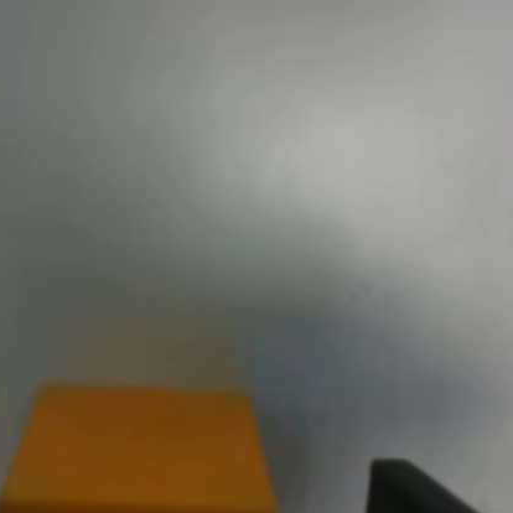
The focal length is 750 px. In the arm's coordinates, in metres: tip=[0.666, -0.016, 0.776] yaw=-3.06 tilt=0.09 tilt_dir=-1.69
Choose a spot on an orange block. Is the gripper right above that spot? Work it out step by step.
Orange block: at (136, 490)
Spot straight below the gripper: (173, 485)
Gap right in the picture ≈ -0.006 m
Gap up in the picture ≈ 0.011 m
Picture right, in the arm's axes = (cos(yaw), sin(yaw)) = (cos(-3.06), sin(-3.06)) = (-0.997, -0.082)
Picture up, in the arm's axes = (-sin(yaw), cos(yaw)) = (0.082, -0.997)
Move = gap right · picture right + gap up · picture up = -0.006 · (-0.997, -0.082) + 0.011 · (0.082, -0.997) = (0.007, -0.010) m
Goal = tip + move = (0.666, -0.016) + (0.007, -0.010) = (0.673, -0.026) m
Length of the move = √(0.007² + (-0.010)²) = 0.012 m
Lined up (within 0.02 m)? 0.012 < 0.02, so yes
